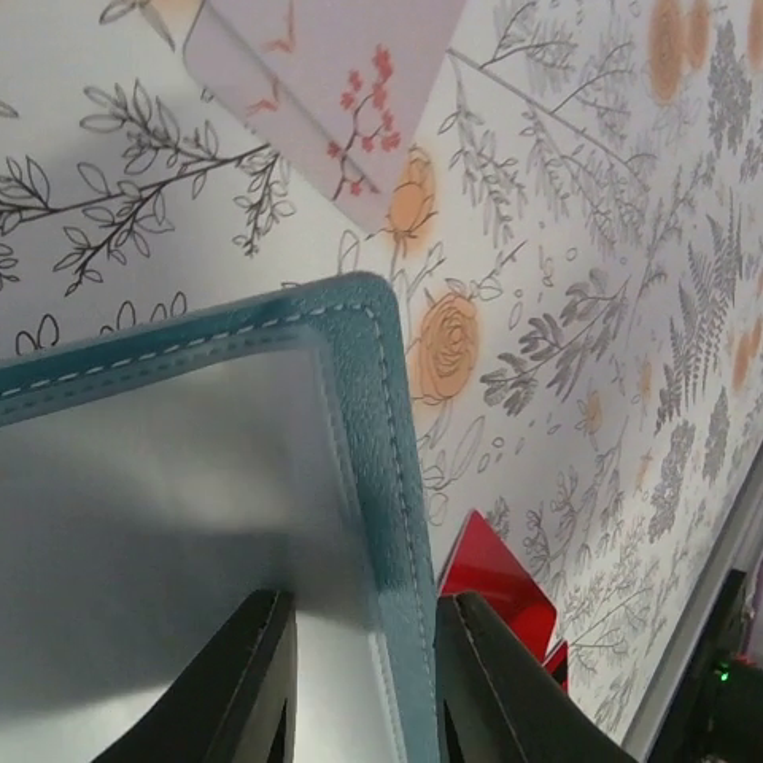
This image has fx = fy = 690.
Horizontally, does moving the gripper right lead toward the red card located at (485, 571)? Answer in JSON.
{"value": true}
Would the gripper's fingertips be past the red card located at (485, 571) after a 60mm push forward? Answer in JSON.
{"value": false}
